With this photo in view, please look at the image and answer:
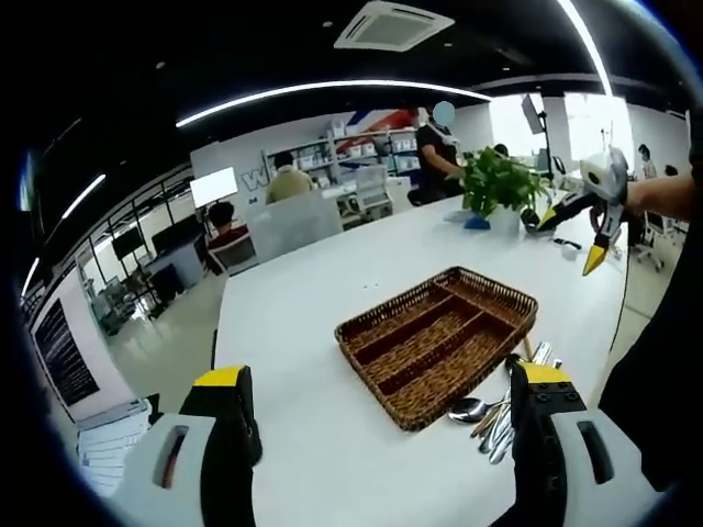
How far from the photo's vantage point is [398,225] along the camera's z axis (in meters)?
1.14

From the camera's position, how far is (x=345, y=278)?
74.9 cm

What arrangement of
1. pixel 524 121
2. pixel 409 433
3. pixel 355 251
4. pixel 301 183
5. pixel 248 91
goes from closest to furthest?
pixel 409 433 → pixel 355 251 → pixel 301 183 → pixel 248 91 → pixel 524 121

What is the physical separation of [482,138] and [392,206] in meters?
3.79

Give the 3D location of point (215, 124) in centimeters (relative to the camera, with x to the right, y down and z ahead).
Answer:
(-304.1, -281.5, 304.9)

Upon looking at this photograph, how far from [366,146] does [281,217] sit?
13.555ft

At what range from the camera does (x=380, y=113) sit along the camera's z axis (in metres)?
4.47

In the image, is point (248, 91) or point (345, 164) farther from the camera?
point (345, 164)

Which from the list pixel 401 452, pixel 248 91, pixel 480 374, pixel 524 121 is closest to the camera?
pixel 401 452

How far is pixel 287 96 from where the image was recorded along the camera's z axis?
322.3 centimetres

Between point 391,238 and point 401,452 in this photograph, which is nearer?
point 401,452

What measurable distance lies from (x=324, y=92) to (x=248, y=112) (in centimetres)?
153.2

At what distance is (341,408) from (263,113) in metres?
5.01

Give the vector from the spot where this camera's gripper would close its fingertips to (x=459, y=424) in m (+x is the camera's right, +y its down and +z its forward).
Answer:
(0.131, 0.179, 0.148)

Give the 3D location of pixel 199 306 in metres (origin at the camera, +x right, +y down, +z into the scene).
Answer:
(-2.330, 0.494, 2.451)

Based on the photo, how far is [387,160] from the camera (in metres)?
4.23

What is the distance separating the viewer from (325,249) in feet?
3.38

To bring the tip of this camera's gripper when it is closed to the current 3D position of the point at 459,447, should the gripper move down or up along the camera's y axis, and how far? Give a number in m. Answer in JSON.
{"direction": "down", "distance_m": 0.199}

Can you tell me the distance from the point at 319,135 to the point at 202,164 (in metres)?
2.56

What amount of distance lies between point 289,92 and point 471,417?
4845 millimetres

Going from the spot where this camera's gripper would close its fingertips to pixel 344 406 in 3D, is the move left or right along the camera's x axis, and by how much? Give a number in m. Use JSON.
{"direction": "left", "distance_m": 0.045}

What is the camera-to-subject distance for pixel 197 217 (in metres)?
3.38

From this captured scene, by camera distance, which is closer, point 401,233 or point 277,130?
point 401,233

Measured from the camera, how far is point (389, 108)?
4.45 m

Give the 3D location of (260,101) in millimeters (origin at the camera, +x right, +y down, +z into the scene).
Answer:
(-2068, -3110, 3068)

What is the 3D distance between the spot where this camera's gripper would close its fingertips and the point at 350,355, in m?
0.28

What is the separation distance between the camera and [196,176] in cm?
341.1
